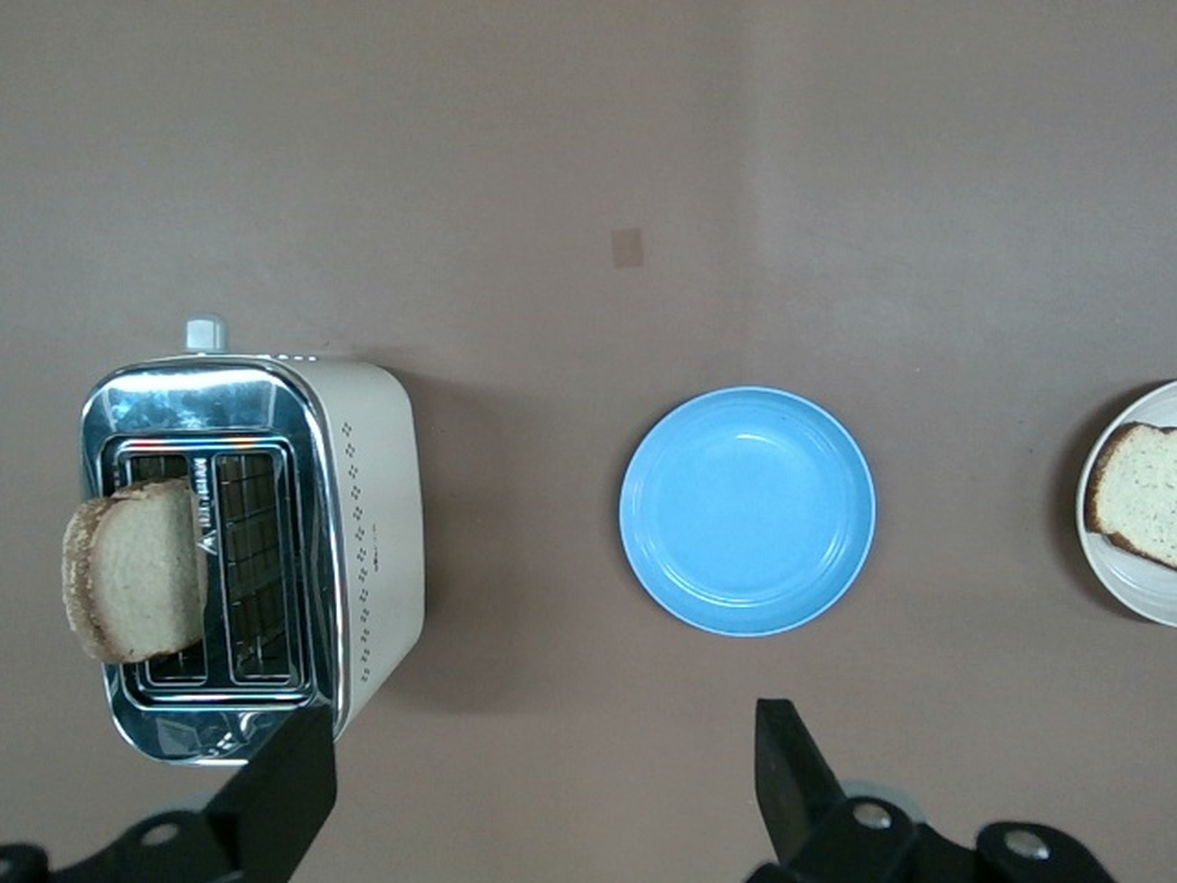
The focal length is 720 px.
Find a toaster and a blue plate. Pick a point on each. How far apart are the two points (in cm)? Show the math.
Toaster: at (291, 449), depth ≈ 40.7 cm
Blue plate: at (745, 492), depth ≈ 56.9 cm
Difference across the image ≈ 29.6 cm
Depth difference = 56.9 - 40.7 = 16.2 cm
Total distance = sqrt(difference across the image^2 + depth difference^2) = sqrt(29.6^2 + 16.2^2) = 33.7 cm
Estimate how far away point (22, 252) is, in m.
0.583
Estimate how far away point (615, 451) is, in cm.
57.8
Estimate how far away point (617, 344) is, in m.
0.569
